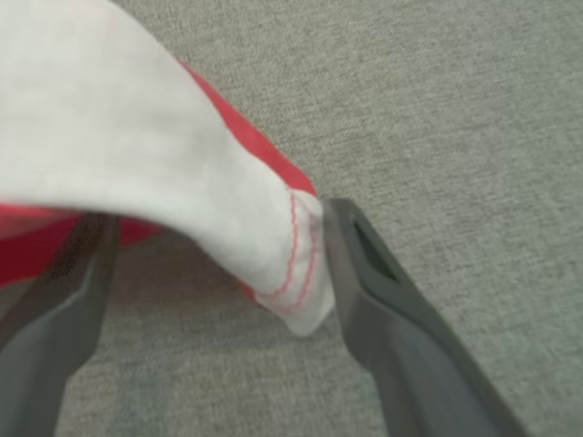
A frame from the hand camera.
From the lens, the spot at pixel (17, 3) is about 2.9 inches away.
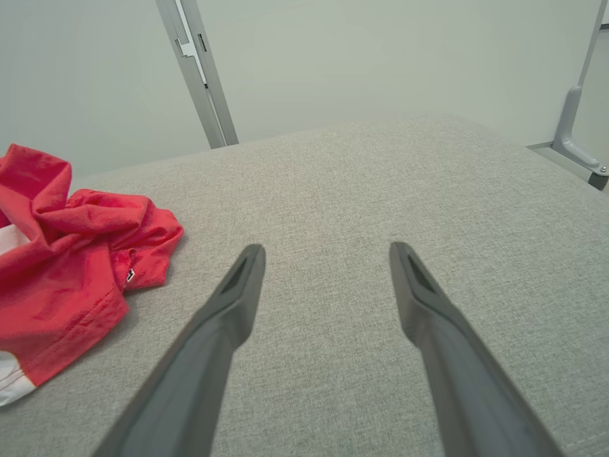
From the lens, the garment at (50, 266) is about 8.3 inches away.
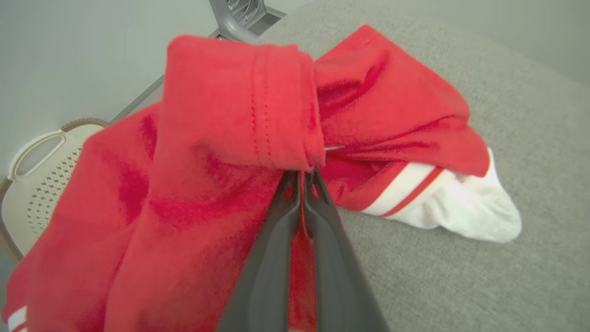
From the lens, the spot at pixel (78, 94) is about 15.9 inches away.
